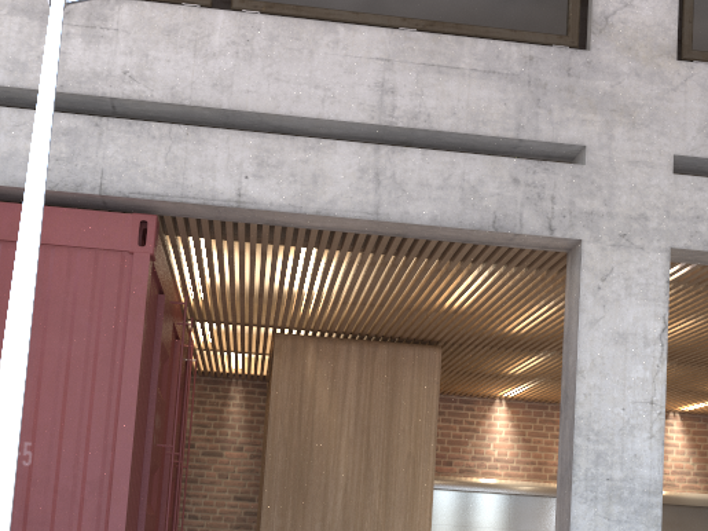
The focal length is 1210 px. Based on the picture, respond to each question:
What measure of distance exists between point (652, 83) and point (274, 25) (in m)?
2.23

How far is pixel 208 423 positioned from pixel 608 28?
27.7ft

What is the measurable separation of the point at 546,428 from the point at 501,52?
8331 millimetres

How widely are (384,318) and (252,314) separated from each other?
3.66 feet

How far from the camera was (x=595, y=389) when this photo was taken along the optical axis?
673 cm

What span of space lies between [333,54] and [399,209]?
3.19ft

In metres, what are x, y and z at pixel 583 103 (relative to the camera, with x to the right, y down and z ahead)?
(1.34, -0.93, 7.09)

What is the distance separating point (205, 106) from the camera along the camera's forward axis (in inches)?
271

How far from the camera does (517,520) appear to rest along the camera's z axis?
1395 cm

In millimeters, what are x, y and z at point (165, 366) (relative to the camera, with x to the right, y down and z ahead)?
(-1323, 715, 8501)

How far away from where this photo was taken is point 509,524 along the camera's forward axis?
13.9m

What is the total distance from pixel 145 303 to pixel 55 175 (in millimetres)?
843

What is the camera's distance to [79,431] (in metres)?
6.56

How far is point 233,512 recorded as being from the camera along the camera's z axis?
14.1 m

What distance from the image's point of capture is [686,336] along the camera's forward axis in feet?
31.7

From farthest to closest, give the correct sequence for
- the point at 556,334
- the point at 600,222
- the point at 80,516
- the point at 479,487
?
the point at 479,487, the point at 556,334, the point at 600,222, the point at 80,516

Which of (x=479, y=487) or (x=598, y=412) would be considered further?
(x=479, y=487)

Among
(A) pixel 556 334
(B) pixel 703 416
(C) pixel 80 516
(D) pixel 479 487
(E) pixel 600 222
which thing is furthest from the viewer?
(B) pixel 703 416

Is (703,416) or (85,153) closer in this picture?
(85,153)

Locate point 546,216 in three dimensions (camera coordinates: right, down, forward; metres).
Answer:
(1.10, -0.28, 6.93)

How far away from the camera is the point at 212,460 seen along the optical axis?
46.6 feet

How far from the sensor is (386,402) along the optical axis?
10544mm

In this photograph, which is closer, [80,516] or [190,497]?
[80,516]
